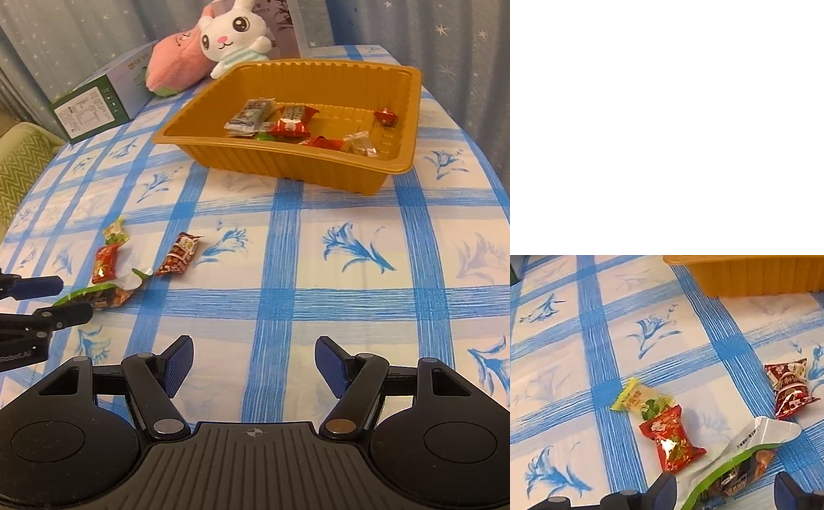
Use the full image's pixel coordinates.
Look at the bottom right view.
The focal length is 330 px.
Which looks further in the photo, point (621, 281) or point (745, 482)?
point (621, 281)

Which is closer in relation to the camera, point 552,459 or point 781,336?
point 552,459

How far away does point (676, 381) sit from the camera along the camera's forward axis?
271mm

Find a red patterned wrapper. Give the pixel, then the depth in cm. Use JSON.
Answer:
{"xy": [792, 389], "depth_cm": 22.1}

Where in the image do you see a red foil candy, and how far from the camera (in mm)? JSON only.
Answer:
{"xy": [671, 444], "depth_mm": 216}

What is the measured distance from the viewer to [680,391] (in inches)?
10.35

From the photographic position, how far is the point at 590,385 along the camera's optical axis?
290 mm

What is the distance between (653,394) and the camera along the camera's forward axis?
9.99 inches

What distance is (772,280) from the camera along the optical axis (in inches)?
11.43

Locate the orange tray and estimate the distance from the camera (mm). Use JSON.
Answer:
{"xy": [805, 271], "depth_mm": 273}

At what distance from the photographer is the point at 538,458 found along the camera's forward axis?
25.4cm

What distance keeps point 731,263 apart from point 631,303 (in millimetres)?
125

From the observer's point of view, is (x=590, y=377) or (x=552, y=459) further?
(x=590, y=377)

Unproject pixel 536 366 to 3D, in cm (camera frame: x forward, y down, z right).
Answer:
(32.6, -1.8, -13.8)

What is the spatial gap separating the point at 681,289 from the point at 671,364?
4.18 inches

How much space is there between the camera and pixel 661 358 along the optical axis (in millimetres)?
292

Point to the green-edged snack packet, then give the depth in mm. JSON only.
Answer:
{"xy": [730, 468], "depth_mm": 184}

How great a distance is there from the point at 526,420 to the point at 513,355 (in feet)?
0.33

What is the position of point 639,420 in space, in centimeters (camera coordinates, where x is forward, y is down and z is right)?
(25.4, 2.9, -2.2)

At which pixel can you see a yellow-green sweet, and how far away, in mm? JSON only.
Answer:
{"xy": [640, 400], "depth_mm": 252}

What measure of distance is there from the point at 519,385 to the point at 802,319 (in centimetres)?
28.6

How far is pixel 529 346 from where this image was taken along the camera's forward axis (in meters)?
0.35
